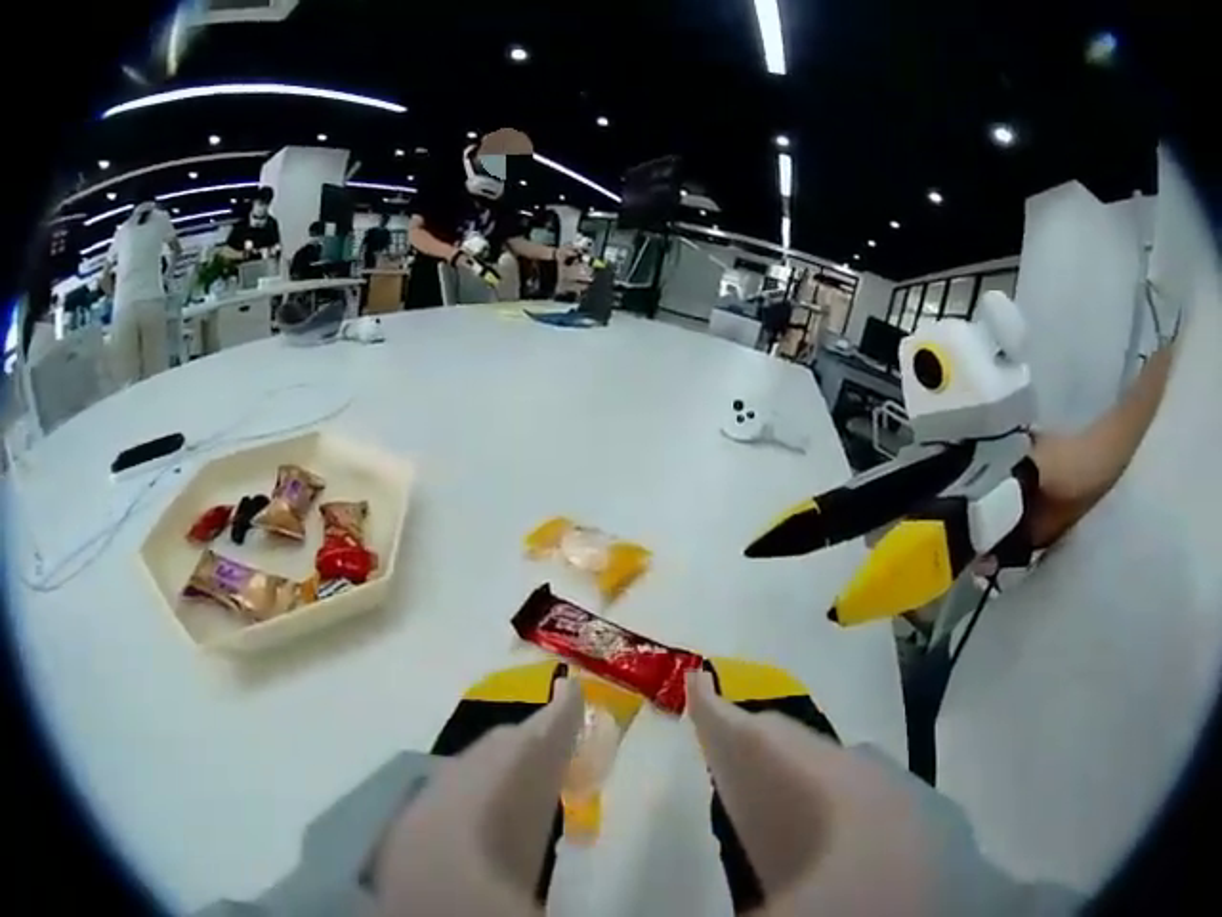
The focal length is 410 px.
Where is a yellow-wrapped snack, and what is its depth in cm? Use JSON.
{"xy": [587, 549], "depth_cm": 23.9}
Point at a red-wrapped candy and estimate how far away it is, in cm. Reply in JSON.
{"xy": [646, 667], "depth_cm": 17.7}
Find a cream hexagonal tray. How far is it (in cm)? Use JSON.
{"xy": [358, 472], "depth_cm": 25.8}
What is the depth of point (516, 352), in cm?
71.4
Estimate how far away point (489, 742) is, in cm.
6.3
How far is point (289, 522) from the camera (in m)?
0.186
